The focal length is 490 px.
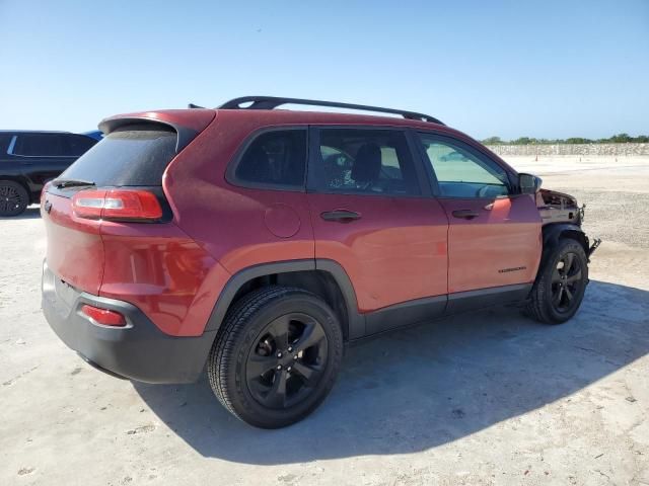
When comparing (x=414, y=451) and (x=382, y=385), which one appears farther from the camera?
(x=382, y=385)

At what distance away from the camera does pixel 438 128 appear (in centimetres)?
355

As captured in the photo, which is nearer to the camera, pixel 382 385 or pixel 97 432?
pixel 97 432

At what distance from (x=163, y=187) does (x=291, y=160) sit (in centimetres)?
76

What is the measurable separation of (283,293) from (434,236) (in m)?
1.17

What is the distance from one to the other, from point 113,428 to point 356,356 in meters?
1.71

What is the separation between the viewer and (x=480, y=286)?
3.61 meters

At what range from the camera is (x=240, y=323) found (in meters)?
2.48

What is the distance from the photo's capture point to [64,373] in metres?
3.41

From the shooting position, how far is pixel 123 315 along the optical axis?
2.28 metres

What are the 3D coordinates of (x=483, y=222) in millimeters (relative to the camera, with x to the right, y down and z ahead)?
(1137, -149, 3543)

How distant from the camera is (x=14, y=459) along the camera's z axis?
97.1 inches

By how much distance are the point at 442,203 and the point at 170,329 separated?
6.45 feet

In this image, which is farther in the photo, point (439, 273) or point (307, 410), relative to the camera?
point (439, 273)

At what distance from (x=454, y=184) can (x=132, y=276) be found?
8.91 ft

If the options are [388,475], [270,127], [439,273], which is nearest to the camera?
[388,475]

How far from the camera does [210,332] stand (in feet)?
8.01

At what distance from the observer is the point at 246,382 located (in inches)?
101

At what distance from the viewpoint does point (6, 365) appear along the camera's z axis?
3.52 meters

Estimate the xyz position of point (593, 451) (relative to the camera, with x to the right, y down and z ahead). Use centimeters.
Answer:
(136, 105, 249)

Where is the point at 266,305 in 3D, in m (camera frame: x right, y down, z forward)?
(-0.30, 0.32, 2.53)

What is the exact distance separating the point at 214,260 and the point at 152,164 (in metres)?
0.57

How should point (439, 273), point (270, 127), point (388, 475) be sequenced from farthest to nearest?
point (439, 273)
point (270, 127)
point (388, 475)
